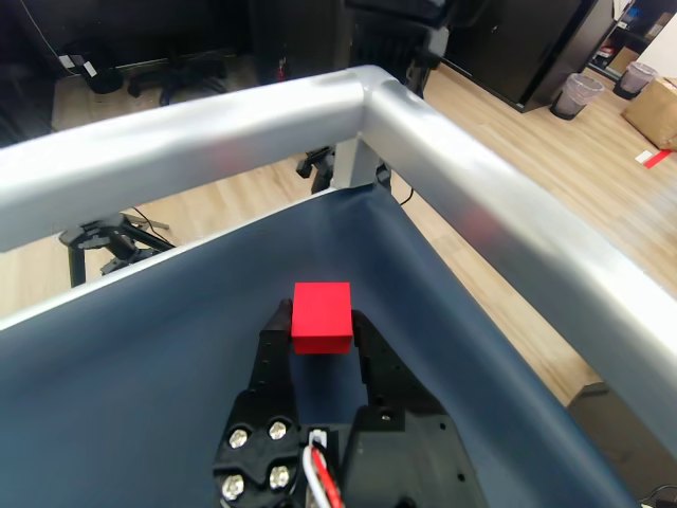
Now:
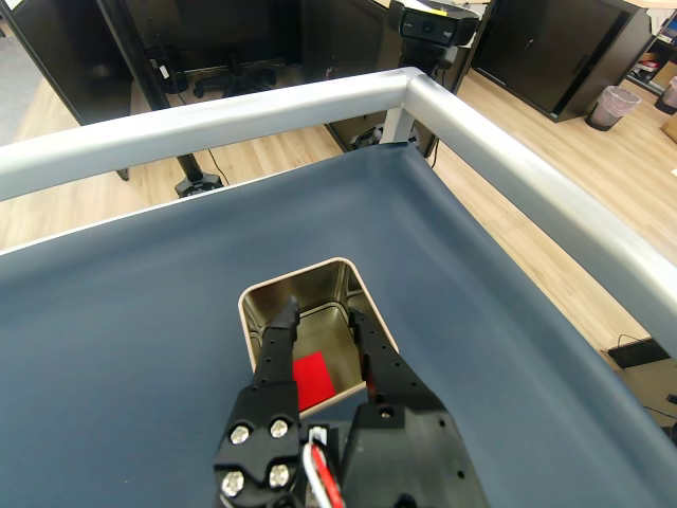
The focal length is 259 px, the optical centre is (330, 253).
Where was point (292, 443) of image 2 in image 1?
on the gripper
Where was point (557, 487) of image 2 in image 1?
out of view
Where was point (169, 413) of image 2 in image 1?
out of view
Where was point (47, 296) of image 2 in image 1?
out of view
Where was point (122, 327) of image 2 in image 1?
out of view
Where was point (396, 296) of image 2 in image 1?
out of view
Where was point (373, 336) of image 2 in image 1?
on the gripper
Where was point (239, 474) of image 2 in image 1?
on the gripper
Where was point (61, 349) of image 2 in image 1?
out of view
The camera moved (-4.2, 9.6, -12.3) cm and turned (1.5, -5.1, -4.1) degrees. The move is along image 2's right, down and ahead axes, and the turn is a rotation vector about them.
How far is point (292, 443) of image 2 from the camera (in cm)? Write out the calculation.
Match in image 1: it moves with the camera, so can't triangulate
Estimated depth ≈ 7.2 cm
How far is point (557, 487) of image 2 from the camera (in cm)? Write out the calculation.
Match in image 1: out of view, so can't triangulate
Estimated depth ≈ 16.5 cm
